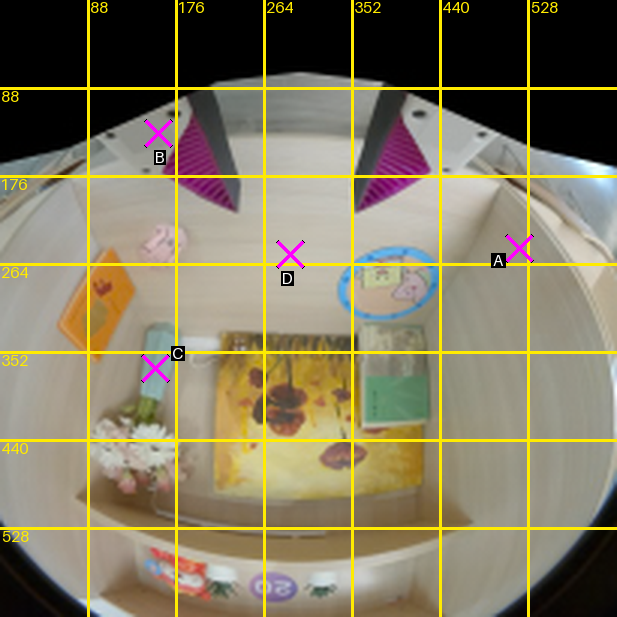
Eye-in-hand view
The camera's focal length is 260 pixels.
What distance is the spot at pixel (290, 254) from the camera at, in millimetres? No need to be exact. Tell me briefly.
I'd estimate 452 mm.

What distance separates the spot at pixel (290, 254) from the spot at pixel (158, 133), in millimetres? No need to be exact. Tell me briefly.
~389 mm

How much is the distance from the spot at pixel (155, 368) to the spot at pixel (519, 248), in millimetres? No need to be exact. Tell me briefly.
roughly 749 mm

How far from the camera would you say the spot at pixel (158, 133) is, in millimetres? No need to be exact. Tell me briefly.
Roughly 65 mm from the viewpoint.

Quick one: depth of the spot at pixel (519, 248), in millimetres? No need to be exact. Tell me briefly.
Its depth is about 300 mm.

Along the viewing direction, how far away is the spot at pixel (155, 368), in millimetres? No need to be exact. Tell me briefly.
About 516 mm.

